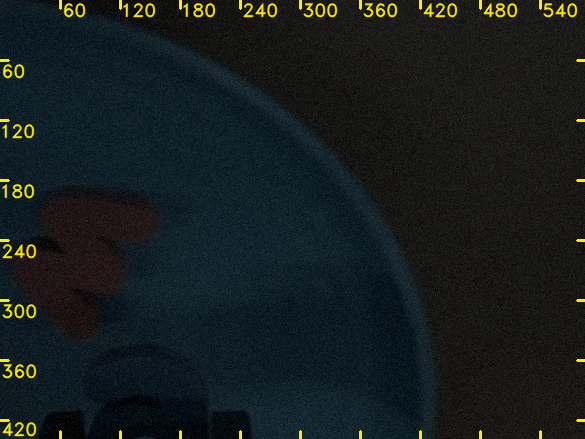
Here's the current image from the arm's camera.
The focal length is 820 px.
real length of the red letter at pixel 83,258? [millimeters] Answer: My estimate is 31 mm.
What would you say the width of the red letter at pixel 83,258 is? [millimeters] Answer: I'd put it at 22 mm.
